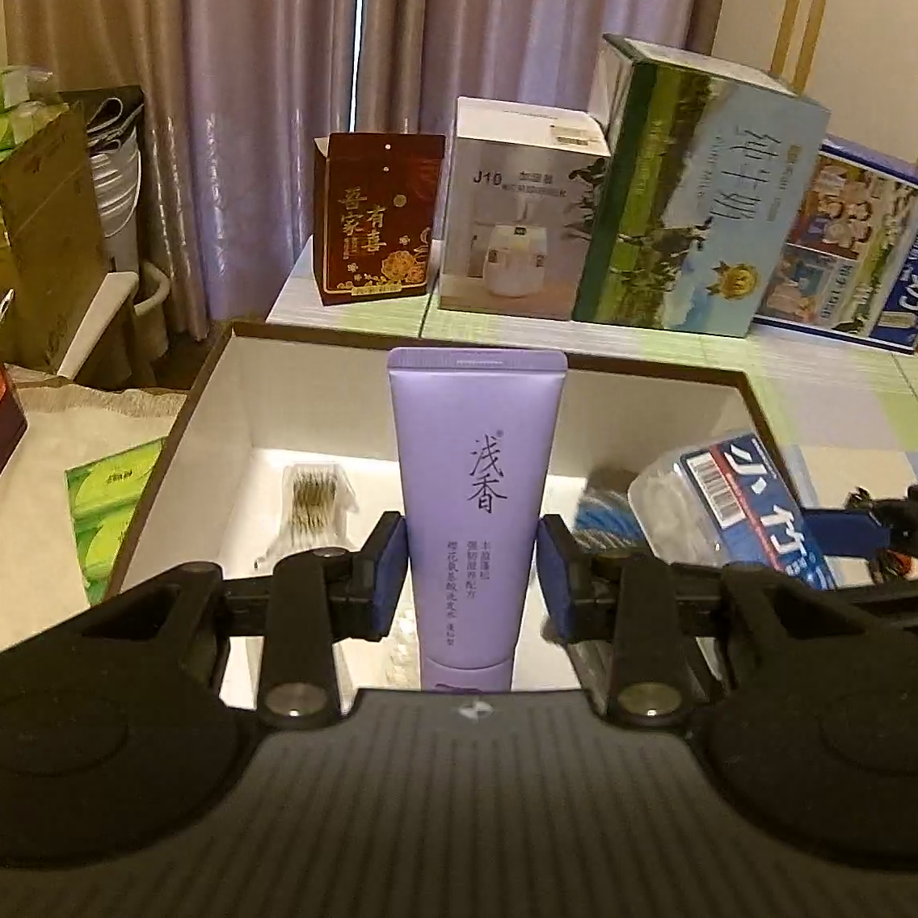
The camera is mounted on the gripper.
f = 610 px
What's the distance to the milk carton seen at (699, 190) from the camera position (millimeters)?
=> 503 mm
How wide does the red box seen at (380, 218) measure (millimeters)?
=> 111 mm
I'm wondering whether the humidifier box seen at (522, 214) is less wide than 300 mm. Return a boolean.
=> true
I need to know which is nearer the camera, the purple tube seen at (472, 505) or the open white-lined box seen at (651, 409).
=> the purple tube
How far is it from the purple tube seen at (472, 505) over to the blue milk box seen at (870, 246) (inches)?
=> 26.0 in
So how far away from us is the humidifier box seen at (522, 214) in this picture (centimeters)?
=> 52.1 cm
